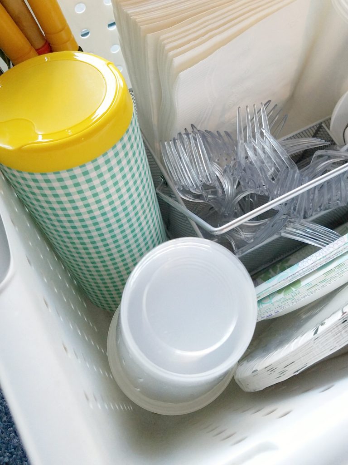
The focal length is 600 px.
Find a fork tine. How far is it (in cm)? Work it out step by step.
Location: (240, 139)
Edges: (238, 106), (242, 165)
Size in the image = √((242 − 238)² + (165 − 106)²) = 59 px
Physical size ≈ 4.2 cm
Depth = focal length × physical size ÷ size in the image = 600 × 4.2 ÷ 59 = 42.7 cm
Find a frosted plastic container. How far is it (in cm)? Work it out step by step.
Location: (181, 325)
Edges: (148, 409), (215, 243)
Size in the image = √((215 − 148)² + (409 − 243)²) = 179 px
Physical size ≈ 11.1 cm
Depth = focal length × physical size ÷ size in the image = 600 × 11.1 ÷ 179 = 37.2 cm
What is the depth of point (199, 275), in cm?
38.0
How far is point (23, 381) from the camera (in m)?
0.296
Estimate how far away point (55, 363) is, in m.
0.308
